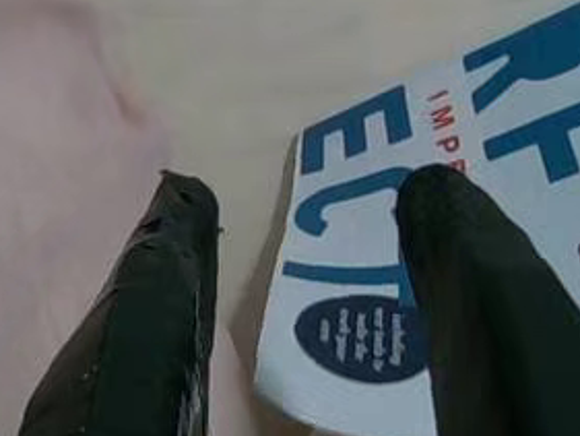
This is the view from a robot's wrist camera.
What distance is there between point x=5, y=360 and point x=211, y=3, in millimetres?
About 226 millimetres.
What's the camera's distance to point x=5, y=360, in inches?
About 5.5 inches.
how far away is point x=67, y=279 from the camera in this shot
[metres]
About 0.149 metres.
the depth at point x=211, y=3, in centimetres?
About 33.6 centimetres.
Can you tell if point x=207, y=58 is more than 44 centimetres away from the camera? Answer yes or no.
No.
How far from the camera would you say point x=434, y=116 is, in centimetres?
About 27.3 centimetres.
